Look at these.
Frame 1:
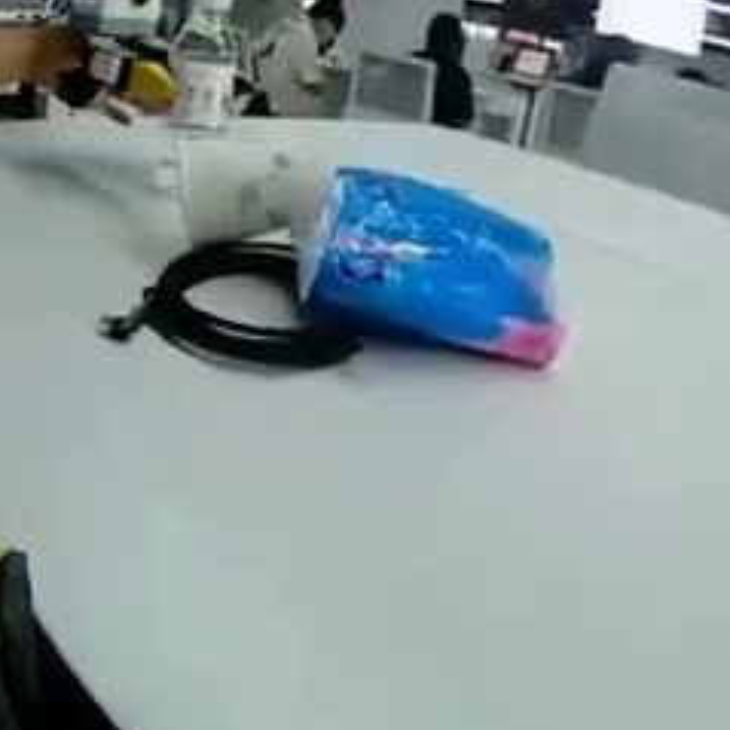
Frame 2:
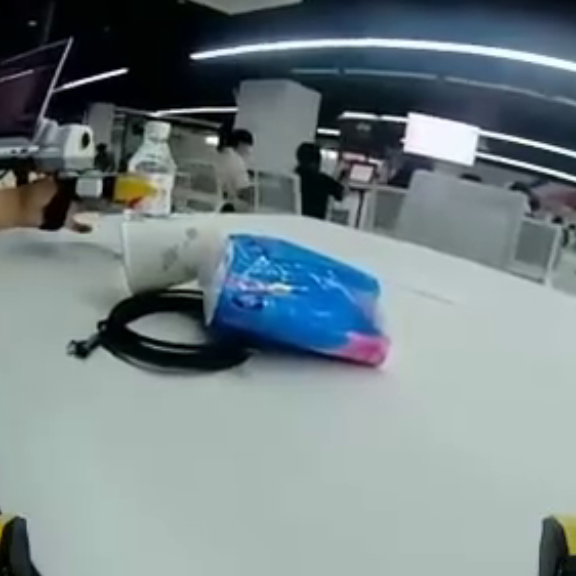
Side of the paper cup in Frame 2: left.
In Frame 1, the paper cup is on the left.
